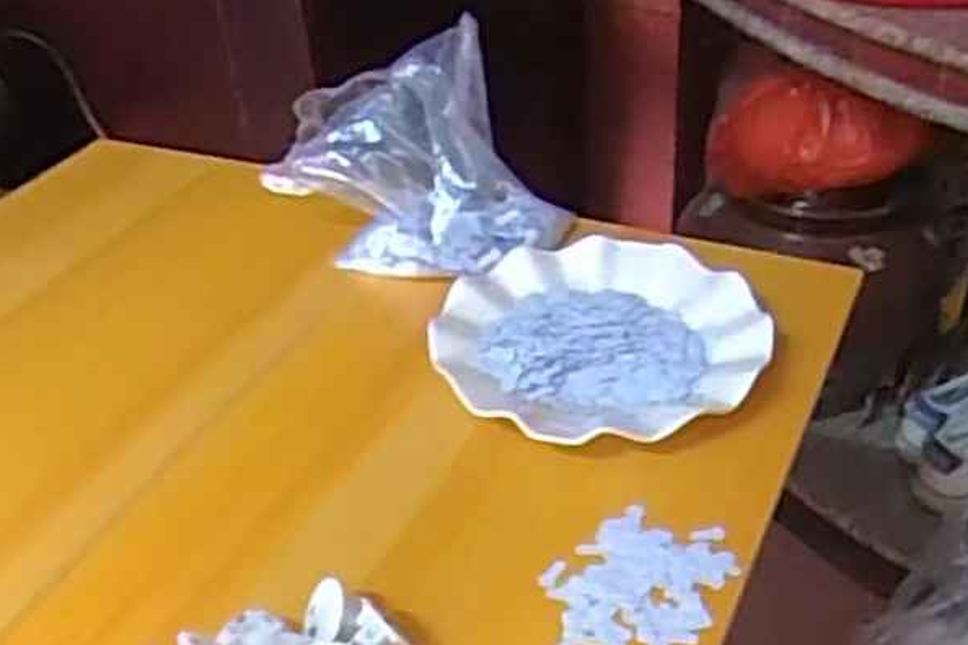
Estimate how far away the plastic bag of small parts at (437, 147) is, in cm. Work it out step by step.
Edges: (261, 179), (483, 67)
Physical size ≈ 15.4 cm
Size in the image = √((483 - 261)² + (179 - 67)²) = 249 px
Focal length ≈ 1140 px
Depth = focal length · physical size / size in the image = 1140 · 15.4 / 249 = 70.5 cm
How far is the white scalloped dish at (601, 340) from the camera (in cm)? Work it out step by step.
Edges: (428, 346), (774, 331)
Physical size ≈ 19.6 cm
Size in the image = √((774 - 428)² + (346 - 331)²) = 346 px
Depth = focal length · physical size / size in the image = 1140 · 19.6 / 346 = 64.6 cm
